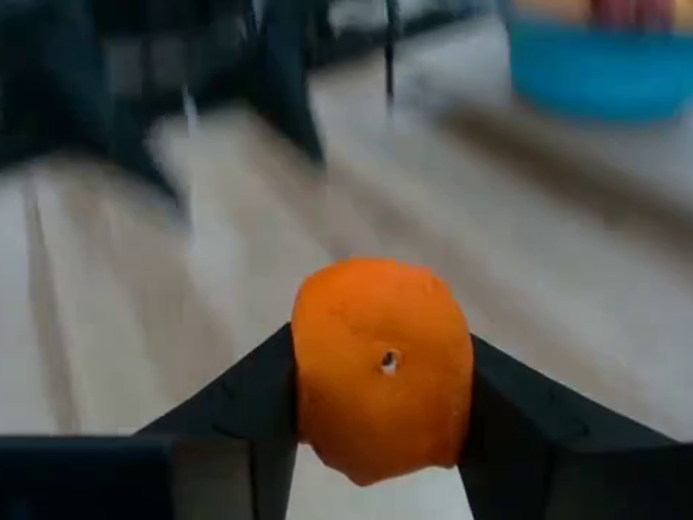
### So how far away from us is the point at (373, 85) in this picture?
51.9 cm

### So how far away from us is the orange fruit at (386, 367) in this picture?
8.0 cm

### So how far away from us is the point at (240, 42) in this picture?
21.7 cm

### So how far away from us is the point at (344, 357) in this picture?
8.1 cm

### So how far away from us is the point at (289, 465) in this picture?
8.6 cm

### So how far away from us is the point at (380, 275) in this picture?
8.9 cm

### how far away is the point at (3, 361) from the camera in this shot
27.4 cm

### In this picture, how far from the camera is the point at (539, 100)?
37.7 cm

